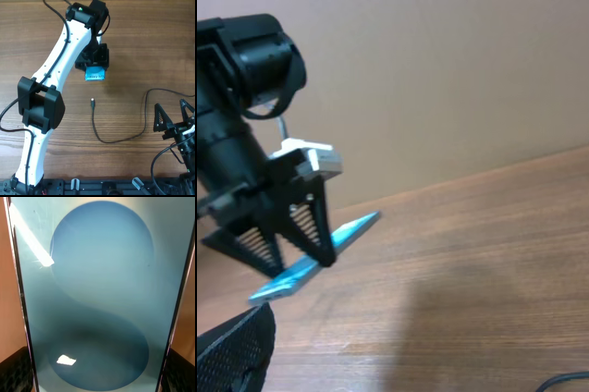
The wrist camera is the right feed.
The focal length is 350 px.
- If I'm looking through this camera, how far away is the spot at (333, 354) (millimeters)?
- approx. 400 millimeters
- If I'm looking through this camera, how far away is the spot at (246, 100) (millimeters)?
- approx. 322 millimeters
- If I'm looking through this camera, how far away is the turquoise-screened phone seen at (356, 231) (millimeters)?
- approx. 382 millimeters
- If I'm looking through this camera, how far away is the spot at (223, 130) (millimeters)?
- approx. 297 millimeters
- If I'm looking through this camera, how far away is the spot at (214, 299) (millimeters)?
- approx. 697 millimeters
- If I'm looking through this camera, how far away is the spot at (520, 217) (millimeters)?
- approx. 454 millimeters
